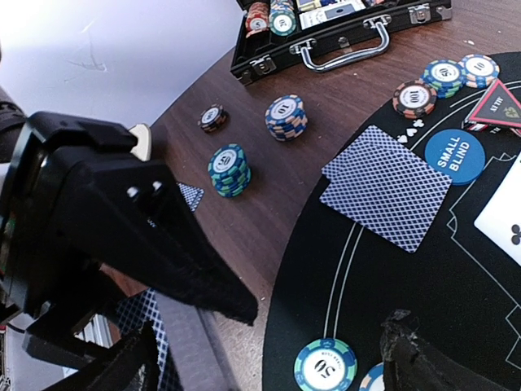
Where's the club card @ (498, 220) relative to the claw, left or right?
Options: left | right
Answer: right
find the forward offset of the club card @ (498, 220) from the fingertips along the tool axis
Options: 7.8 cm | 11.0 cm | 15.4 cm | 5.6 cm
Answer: 5.6 cm
